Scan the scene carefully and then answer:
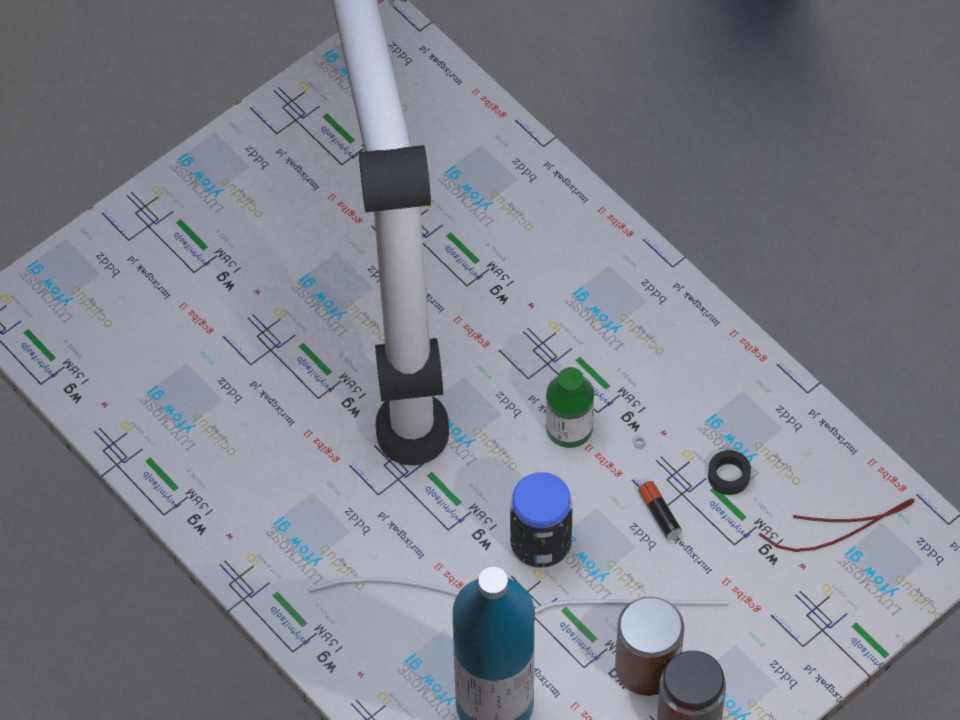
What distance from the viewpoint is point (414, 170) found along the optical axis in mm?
3588

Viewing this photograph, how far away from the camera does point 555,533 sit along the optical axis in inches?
150.35

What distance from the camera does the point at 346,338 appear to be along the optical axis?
13.278ft

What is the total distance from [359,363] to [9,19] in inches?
59.27

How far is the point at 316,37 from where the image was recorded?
17.331 ft

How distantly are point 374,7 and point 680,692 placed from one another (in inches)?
32.63

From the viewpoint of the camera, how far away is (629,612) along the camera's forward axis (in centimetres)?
374.1

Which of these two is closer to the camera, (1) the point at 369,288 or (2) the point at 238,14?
(1) the point at 369,288

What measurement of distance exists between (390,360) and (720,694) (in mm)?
526

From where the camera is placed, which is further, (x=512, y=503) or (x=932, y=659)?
(x=932, y=659)

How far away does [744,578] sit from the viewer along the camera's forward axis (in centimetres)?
388.3

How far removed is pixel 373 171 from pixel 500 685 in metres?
0.572

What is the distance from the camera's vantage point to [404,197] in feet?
11.799

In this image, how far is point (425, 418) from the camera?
3.909 meters

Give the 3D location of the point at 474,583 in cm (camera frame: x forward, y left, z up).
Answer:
(359.1, 0.6, -23.7)

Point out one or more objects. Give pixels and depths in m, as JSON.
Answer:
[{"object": "bottle", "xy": [569, 408], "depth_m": 3.897}]

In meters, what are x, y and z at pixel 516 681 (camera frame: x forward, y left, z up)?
(3.670, -0.039, -0.348)

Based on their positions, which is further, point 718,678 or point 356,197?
point 356,197
